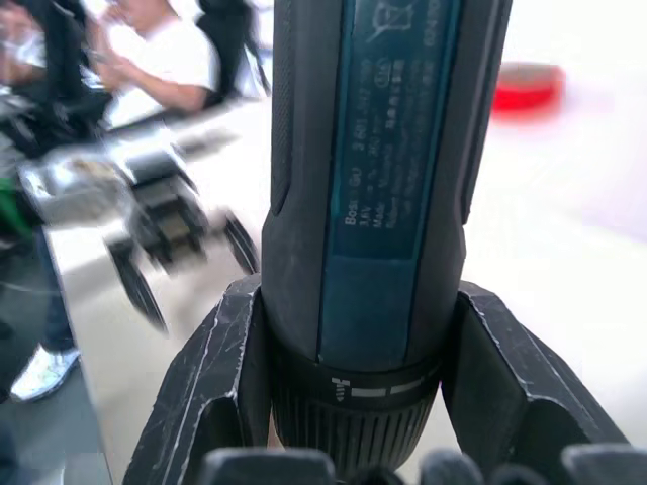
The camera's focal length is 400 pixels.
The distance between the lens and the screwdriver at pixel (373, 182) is 5.8 centimetres.
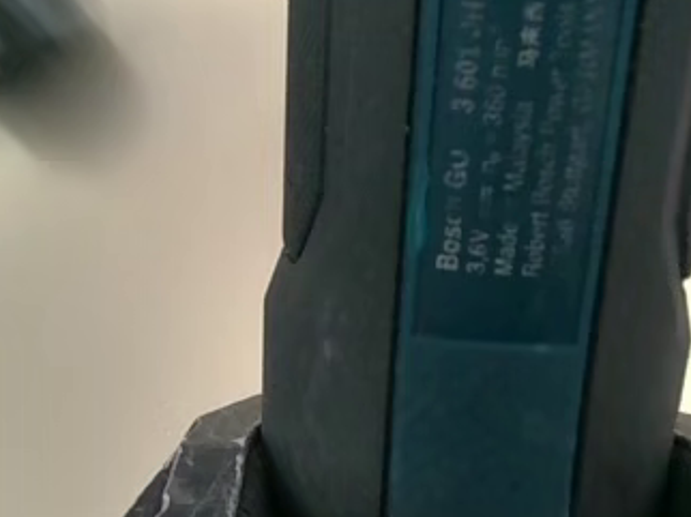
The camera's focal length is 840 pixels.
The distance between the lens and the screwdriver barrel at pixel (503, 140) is 6.0 centimetres.
